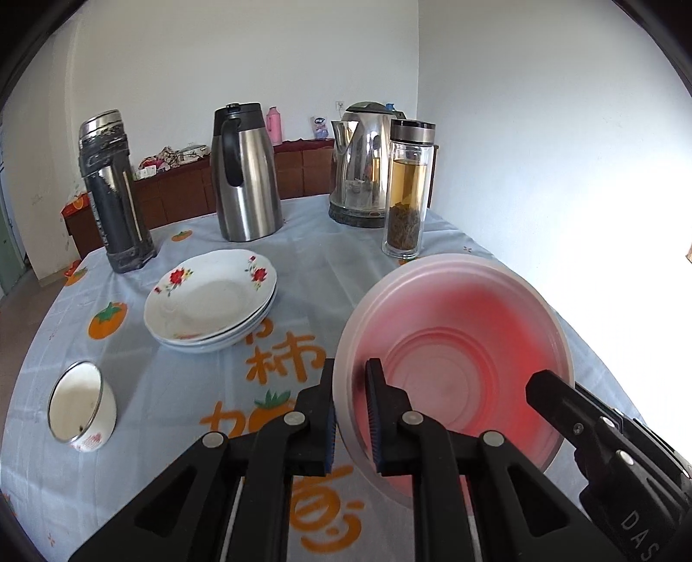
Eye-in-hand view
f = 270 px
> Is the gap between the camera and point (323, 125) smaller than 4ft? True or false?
false
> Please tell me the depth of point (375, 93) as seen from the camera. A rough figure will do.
roughly 6ft
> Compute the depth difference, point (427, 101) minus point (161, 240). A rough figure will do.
roughly 5ft
